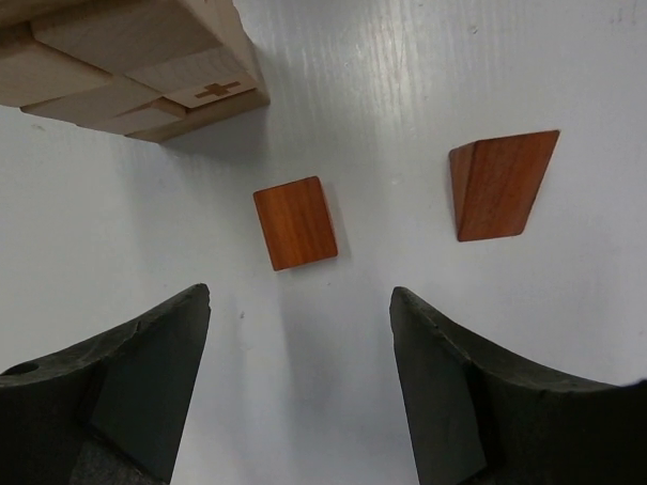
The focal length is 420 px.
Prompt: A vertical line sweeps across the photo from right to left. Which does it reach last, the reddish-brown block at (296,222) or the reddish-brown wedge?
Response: the reddish-brown block

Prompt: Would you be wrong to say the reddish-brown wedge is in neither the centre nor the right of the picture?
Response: yes

